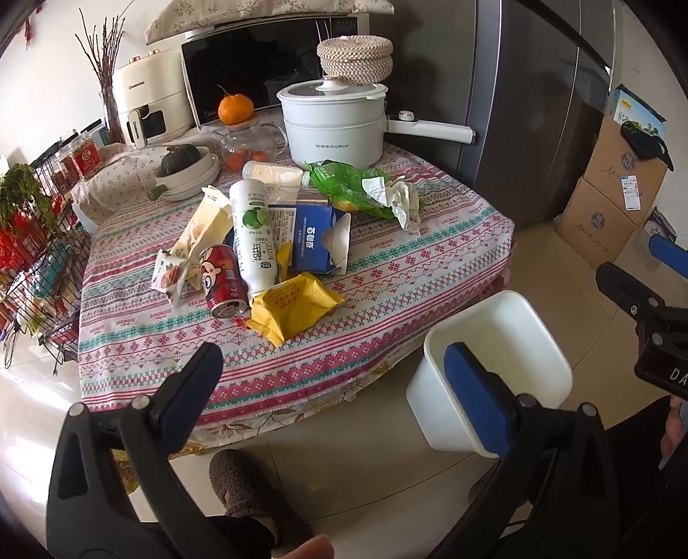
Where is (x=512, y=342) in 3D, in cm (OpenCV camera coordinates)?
(34.0, 13.4, 40.3)

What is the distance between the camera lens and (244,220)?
1.008ft

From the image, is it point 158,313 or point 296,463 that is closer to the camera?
point 158,313

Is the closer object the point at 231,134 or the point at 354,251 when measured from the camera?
the point at 354,251

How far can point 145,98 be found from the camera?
0.46 meters

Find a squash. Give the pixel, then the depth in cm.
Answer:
[183,164], 48.7 cm

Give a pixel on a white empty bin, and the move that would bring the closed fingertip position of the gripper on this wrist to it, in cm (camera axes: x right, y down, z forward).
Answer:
[507, 344], offset (33.7, 10.6, 28.7)

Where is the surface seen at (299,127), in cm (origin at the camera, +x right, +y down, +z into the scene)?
(-6.6, -28.2, 46.1)

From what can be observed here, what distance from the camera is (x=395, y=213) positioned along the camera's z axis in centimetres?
38.9

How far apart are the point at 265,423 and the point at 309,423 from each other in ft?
0.85

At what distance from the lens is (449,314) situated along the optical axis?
36.2cm

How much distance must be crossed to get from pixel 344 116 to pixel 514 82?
401 mm

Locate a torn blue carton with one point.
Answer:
(320, 239)

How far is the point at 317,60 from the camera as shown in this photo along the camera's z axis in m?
0.52

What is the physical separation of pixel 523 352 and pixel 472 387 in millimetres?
436

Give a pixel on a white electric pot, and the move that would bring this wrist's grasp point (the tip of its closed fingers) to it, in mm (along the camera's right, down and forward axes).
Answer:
(333,123), offset (1, -309, 303)

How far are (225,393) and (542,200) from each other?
1097 millimetres

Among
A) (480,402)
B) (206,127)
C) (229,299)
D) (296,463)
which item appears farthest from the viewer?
(206,127)

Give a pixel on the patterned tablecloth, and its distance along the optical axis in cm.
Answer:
[386, 275], 35.9 cm

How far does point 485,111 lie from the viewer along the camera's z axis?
16.79 inches

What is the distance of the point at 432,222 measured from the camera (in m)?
0.42

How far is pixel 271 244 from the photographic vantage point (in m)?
0.32

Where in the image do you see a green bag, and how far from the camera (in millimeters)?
(348, 189), 397 millimeters
